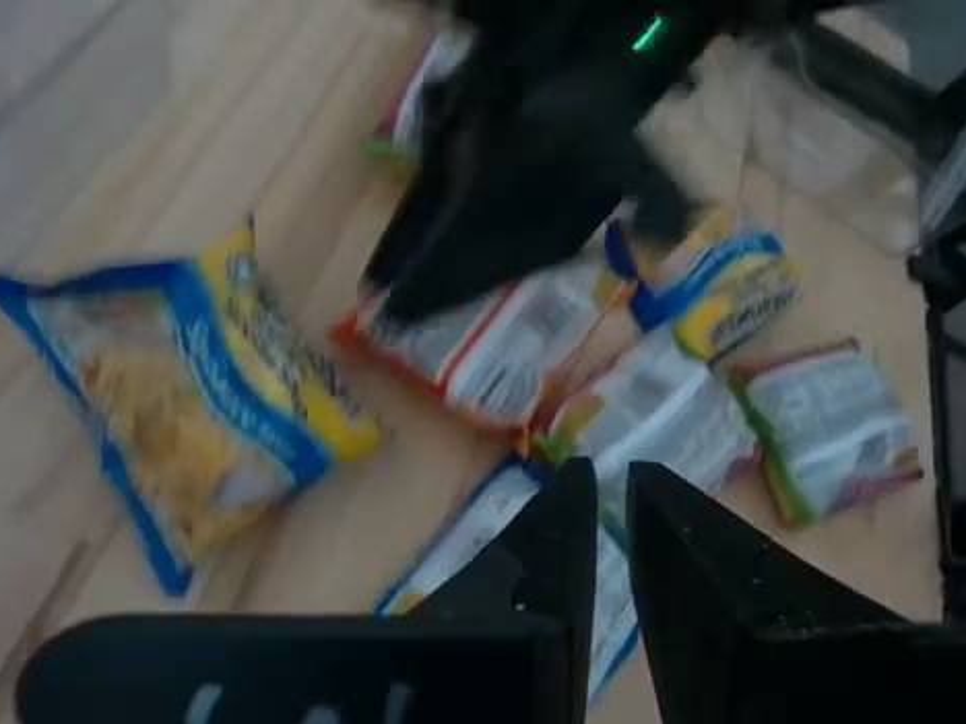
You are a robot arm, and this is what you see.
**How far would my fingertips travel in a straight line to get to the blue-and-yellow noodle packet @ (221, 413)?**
roughly 0.235 meters

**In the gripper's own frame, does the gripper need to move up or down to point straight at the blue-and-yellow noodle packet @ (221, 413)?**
down

